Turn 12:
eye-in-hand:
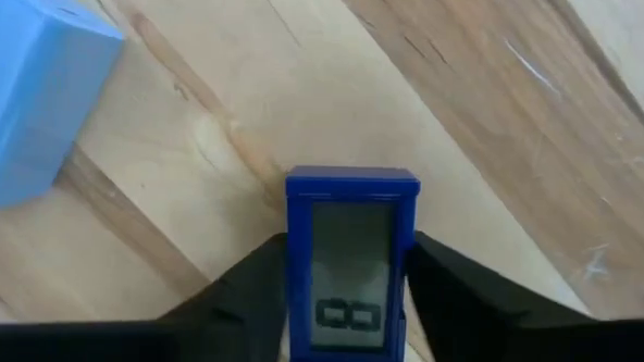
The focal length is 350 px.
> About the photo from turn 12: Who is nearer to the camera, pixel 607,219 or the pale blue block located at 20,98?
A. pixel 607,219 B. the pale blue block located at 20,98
B. the pale blue block located at 20,98
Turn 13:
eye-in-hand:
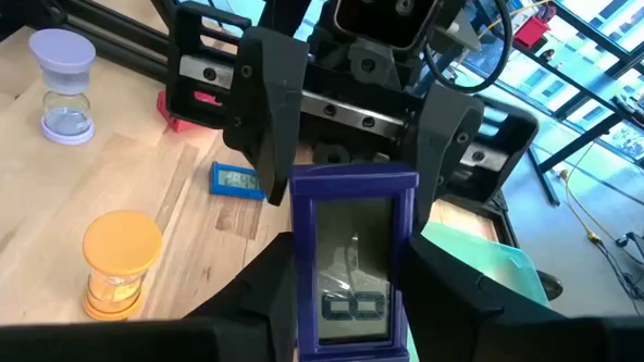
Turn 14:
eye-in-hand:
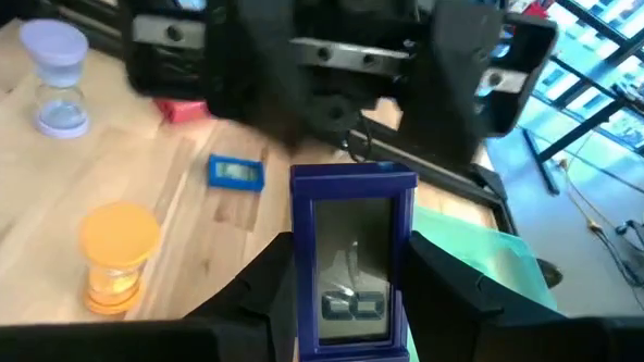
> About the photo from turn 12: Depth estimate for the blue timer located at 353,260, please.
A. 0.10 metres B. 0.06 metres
A. 0.10 metres
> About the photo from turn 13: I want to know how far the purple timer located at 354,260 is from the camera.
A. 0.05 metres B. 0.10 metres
B. 0.10 metres
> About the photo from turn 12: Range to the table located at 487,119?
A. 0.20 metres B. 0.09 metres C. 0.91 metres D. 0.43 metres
B. 0.09 metres
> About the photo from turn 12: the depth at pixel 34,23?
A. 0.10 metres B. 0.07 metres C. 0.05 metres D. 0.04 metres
B. 0.07 metres
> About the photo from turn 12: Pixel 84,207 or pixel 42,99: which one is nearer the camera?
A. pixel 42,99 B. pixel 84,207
A. pixel 42,99
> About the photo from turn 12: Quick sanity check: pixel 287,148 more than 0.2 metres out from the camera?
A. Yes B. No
B. No
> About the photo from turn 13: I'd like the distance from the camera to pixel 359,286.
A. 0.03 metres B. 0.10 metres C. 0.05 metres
B. 0.10 metres
